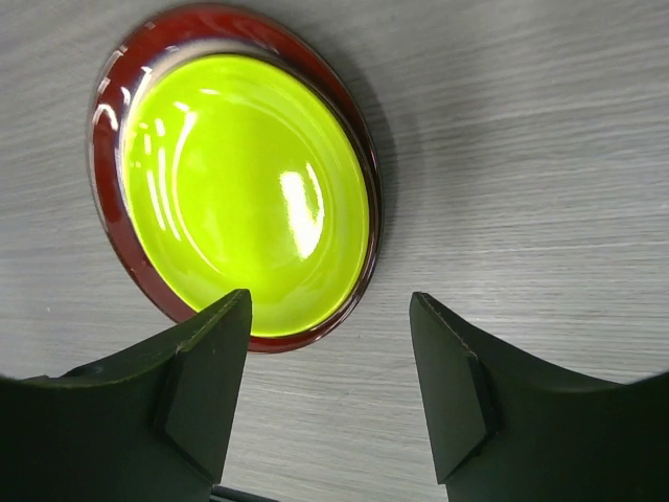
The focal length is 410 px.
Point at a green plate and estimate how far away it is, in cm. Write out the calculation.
Location: (245, 192)
Endpoints: (182, 66), (312, 327)
Size in the image = √((312 − 182)² + (327 − 66)²) = 292 px
Real size ≈ 14.7 cm
Distance = focal length × real size / size in the image = 410 × 14.7 / 292 = 20.6 cm
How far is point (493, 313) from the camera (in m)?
0.218
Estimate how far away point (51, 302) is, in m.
0.376
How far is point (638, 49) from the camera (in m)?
0.159
